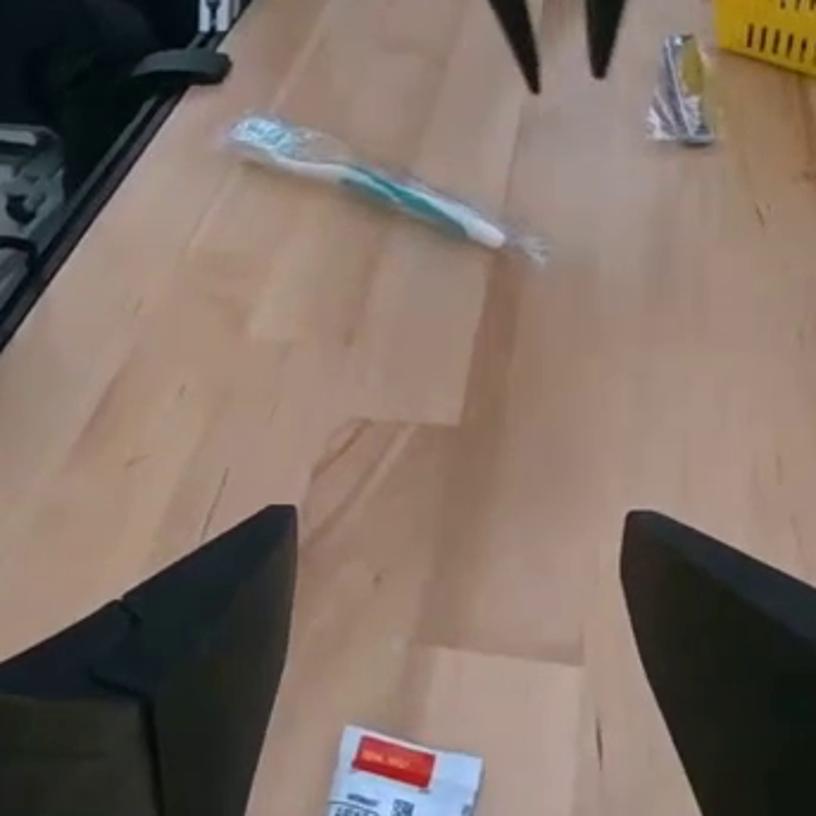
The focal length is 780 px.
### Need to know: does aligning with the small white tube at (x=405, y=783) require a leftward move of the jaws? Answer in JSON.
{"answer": true}

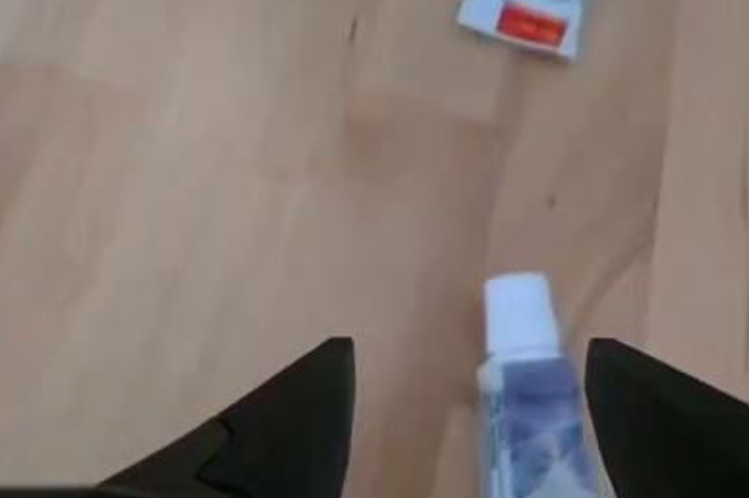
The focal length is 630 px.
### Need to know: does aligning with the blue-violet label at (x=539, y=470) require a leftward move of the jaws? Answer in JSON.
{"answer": false}

